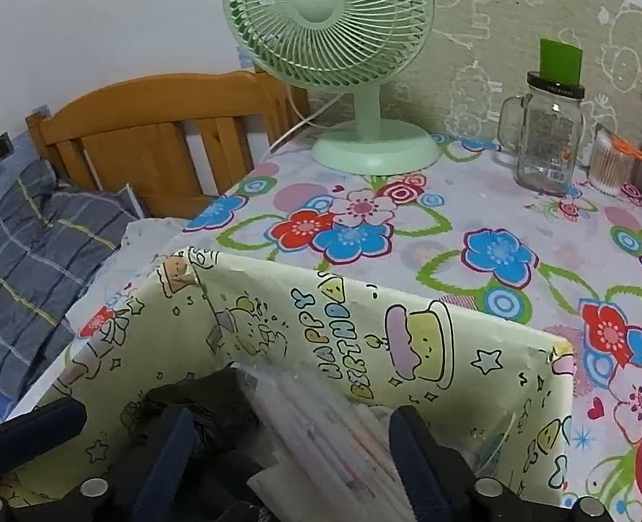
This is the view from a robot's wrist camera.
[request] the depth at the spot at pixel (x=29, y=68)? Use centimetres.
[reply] approximately 79.5 cm
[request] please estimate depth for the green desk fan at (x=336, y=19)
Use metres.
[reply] approximately 0.309 m
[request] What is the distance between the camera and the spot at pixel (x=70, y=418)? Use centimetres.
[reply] approximately 11.9 cm
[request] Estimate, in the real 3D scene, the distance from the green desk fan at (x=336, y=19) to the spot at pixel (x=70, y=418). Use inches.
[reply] approximately 14.6 in
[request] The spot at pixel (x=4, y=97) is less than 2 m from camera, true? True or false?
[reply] true
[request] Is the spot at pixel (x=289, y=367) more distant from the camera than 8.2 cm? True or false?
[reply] true
